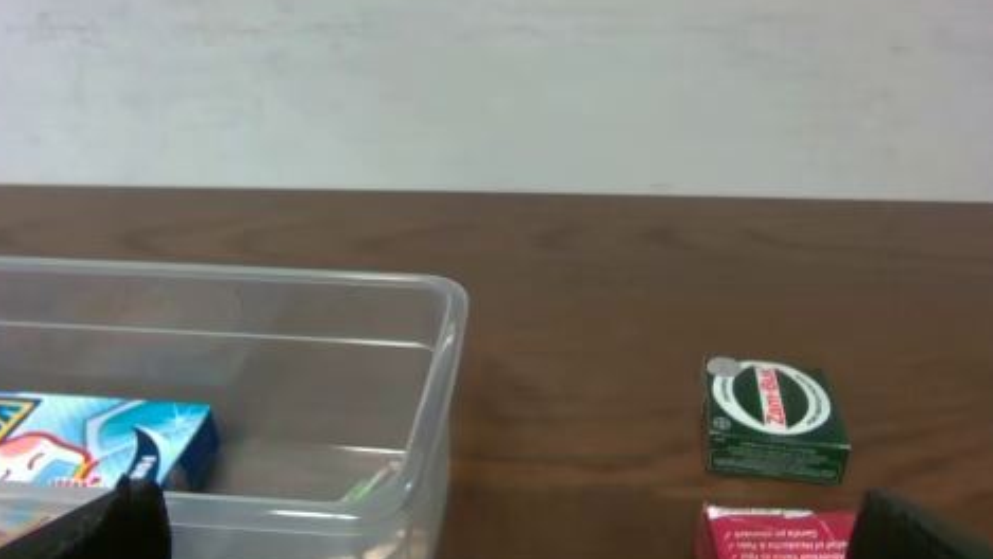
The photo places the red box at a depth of 24.7 cm.
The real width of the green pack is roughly 6.1 cm.
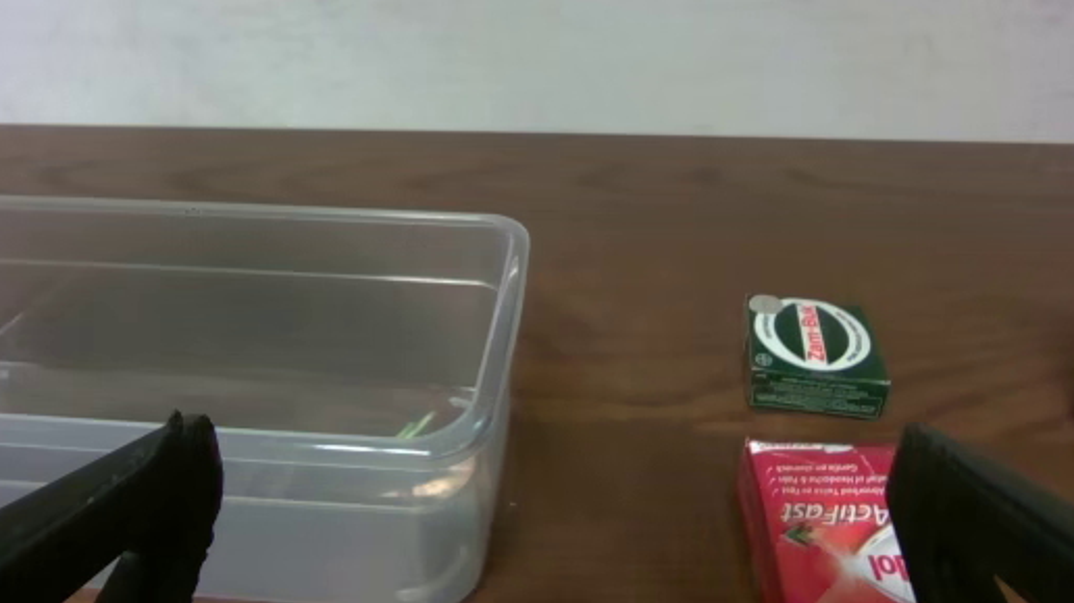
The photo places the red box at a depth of 22.5 cm.
